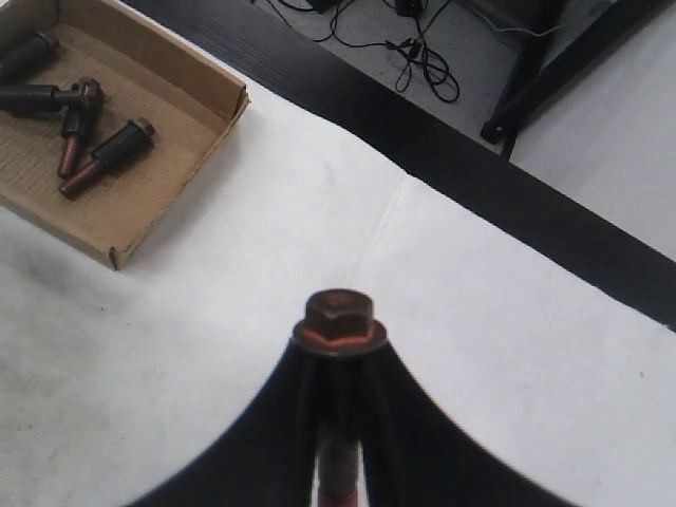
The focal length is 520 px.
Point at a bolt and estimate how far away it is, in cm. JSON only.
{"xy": [132, 139], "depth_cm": 35.3}
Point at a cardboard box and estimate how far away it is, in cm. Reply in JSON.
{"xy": [153, 78], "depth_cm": 39.1}
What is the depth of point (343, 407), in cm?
10.7
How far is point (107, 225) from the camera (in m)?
0.342
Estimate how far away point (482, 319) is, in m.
0.407
